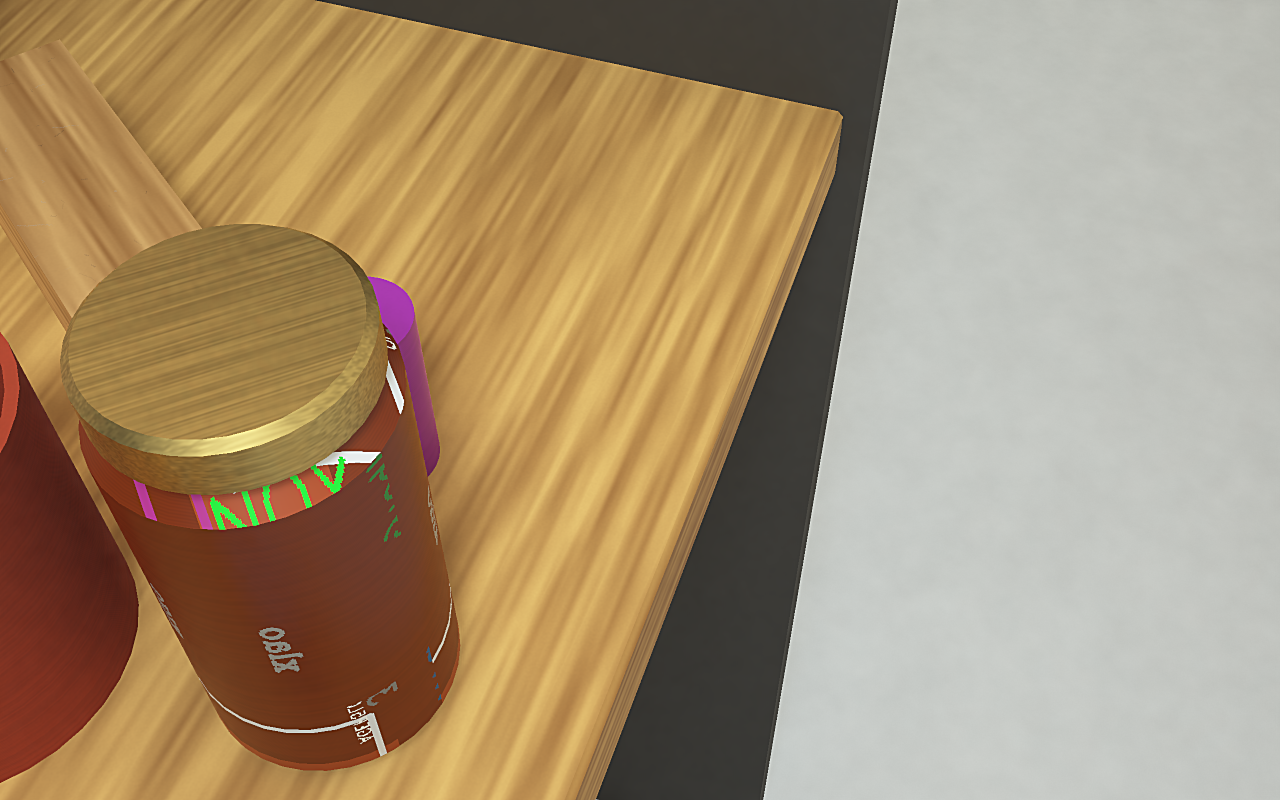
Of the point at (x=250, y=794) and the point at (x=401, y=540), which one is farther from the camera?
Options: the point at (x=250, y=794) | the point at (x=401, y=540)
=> the point at (x=250, y=794)
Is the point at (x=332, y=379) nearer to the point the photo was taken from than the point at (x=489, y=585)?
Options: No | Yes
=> Yes
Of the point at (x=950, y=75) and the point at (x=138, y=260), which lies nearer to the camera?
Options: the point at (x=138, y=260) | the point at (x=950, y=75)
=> the point at (x=138, y=260)
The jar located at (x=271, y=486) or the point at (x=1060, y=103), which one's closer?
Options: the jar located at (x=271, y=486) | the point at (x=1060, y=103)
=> the jar located at (x=271, y=486)
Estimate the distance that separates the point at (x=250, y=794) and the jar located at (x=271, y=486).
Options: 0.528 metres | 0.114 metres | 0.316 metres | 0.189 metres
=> 0.114 metres
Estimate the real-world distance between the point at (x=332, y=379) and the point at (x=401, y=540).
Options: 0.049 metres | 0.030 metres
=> 0.049 metres
